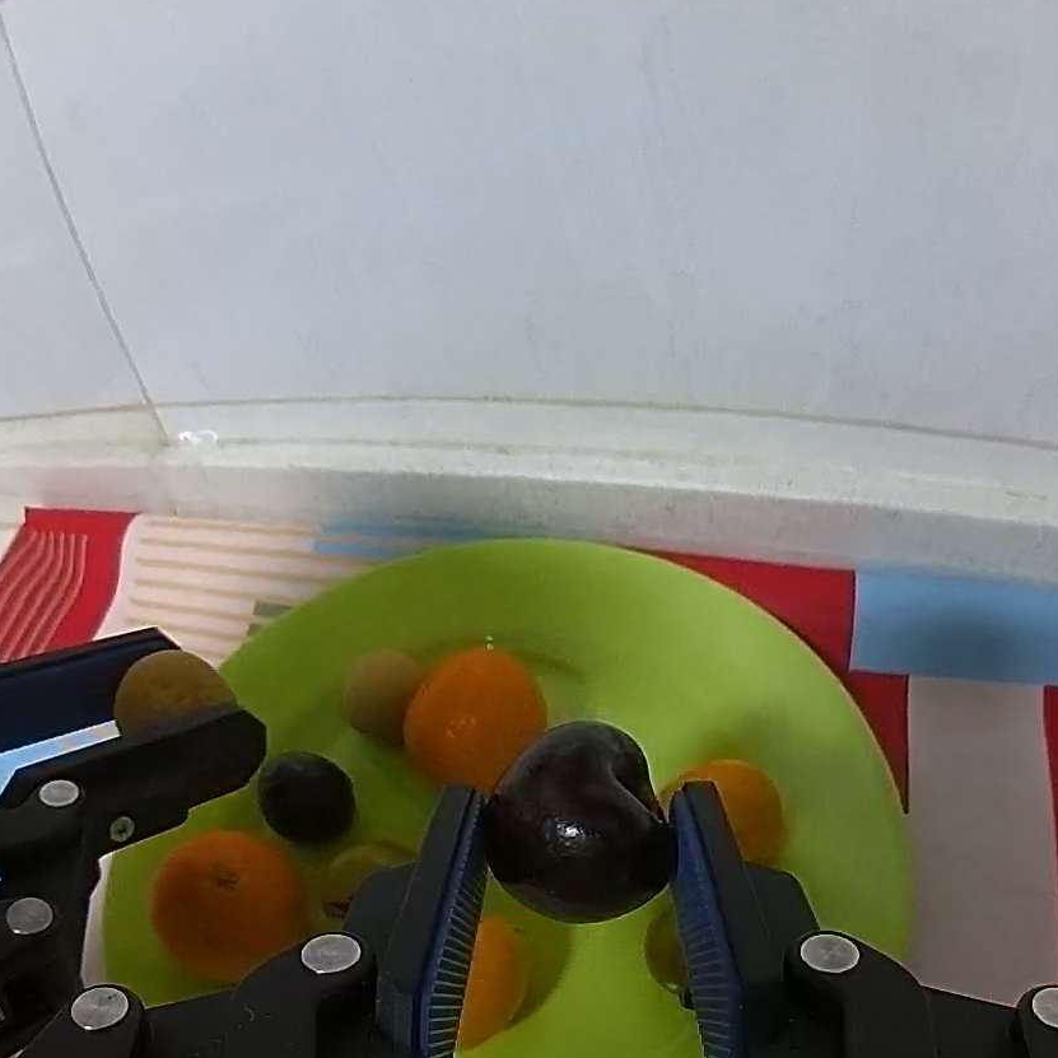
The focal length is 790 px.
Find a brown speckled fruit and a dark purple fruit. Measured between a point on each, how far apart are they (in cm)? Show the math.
Brown speckled fruit: pixel (166, 686), depth: about 14.2 cm
Dark purple fruit: pixel (576, 830), depth: about 10.2 cm
Gap in the image plane: about 8.3 cm
Depth gap = 14.2 - 10.2 = 4.0 cm
Total distance = sqrt(gap in the image plane^2 + depth gap^2) = sqrt(8.3^2 + 4.0^2) = 9.2 cm
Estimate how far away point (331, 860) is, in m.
0.201
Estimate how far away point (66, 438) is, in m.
0.302
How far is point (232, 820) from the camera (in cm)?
20.8
